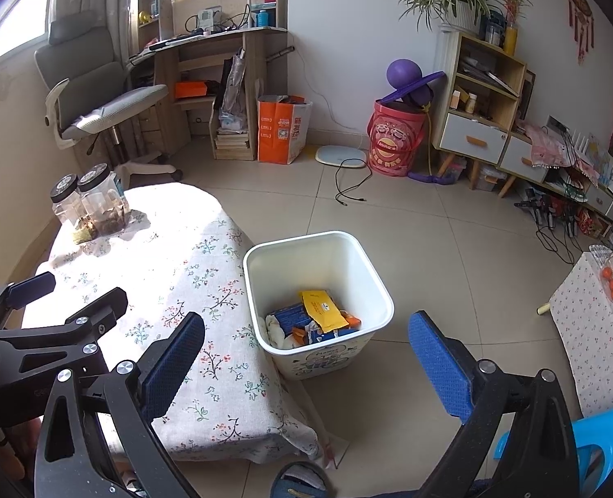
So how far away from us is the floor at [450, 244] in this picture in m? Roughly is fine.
0.87m

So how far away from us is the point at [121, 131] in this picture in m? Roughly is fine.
1.08m

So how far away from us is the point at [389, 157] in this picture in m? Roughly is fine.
1.14m

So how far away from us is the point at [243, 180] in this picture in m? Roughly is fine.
1.14m

